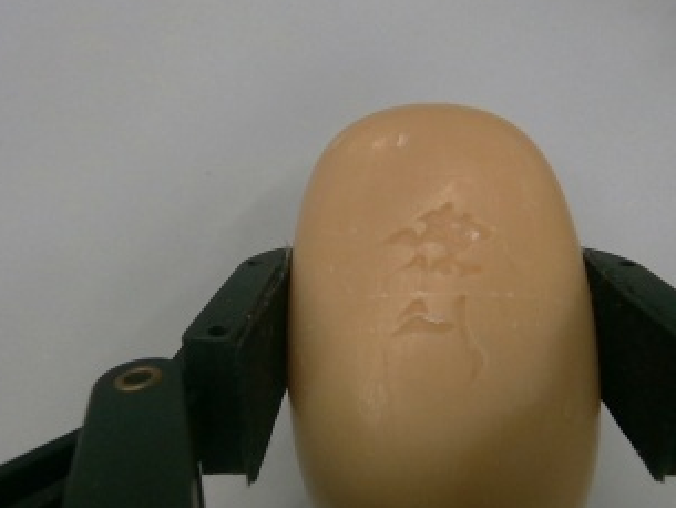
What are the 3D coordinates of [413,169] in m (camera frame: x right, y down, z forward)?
(0.013, -0.015, 0.084)

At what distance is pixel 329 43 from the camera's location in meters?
0.189

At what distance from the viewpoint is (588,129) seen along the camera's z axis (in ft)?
0.522

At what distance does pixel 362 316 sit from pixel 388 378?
1.1cm

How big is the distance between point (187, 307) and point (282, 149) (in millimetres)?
62

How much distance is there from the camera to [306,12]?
7.75 inches

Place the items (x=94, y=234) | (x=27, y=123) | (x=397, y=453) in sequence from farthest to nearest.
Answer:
(x=27, y=123), (x=94, y=234), (x=397, y=453)

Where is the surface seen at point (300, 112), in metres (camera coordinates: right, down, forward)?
(-0.013, -0.051, 0.176)

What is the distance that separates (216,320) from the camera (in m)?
0.074

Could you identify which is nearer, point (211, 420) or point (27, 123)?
point (211, 420)

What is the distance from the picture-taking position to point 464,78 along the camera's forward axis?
17.4cm

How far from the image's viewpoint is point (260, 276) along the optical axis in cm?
8.7

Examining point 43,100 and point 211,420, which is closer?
point 211,420

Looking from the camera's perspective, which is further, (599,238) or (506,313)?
(599,238)

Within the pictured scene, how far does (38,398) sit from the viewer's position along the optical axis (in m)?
0.144

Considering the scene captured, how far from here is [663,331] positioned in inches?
2.59

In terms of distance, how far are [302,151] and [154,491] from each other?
0.133 meters

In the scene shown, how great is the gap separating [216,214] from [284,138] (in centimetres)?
3.6

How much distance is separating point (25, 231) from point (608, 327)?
0.576 ft

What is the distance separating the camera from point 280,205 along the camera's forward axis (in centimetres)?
16.1

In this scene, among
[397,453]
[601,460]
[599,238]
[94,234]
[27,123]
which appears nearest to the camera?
[397,453]

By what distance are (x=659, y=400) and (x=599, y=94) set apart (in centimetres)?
13.4

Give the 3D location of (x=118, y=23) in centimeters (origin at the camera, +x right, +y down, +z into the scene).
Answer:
(-8.9, -9.5, 20.6)
